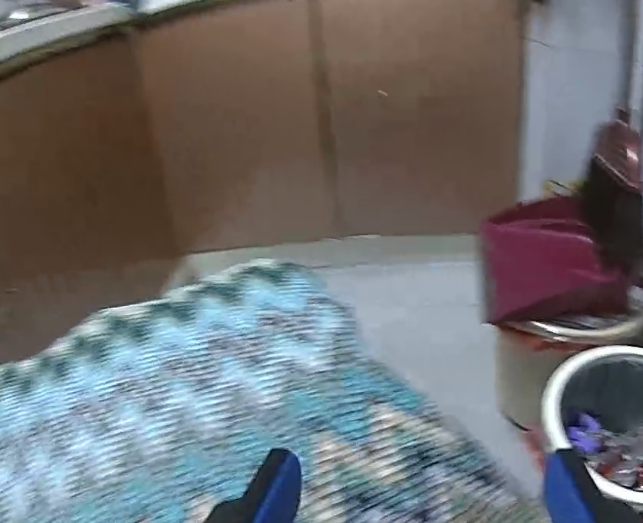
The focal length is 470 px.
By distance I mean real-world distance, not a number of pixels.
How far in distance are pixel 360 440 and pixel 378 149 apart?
3.041 ft

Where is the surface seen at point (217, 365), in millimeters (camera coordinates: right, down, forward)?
(-82, 77, 352)

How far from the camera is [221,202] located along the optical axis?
123.9cm

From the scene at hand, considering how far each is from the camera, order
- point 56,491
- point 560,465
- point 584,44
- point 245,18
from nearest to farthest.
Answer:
1. point 560,465
2. point 56,491
3. point 584,44
4. point 245,18

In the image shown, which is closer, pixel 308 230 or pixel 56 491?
pixel 56 491

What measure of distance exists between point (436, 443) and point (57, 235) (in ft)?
2.64

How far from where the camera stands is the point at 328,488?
0.24m

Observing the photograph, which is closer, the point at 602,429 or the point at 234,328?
the point at 234,328

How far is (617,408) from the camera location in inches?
22.39

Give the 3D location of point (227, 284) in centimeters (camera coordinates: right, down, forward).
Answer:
(-8.9, 2.0, 43.8)

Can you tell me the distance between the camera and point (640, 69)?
1.613 feet

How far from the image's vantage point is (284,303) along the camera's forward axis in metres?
0.40

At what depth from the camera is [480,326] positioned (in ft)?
3.31

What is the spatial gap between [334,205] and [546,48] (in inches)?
25.00

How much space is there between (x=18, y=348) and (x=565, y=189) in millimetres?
1030

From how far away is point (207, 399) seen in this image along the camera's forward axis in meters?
0.32

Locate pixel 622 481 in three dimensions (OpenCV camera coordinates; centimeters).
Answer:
(37.8, 27.7, 46.5)

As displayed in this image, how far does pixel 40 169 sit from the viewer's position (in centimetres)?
74.7

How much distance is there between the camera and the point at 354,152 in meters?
1.12

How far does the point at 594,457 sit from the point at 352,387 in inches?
16.96

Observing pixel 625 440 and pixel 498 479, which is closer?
pixel 498 479

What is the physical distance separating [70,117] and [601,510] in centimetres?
100.7

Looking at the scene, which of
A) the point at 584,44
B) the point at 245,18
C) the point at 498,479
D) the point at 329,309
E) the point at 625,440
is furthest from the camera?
the point at 245,18
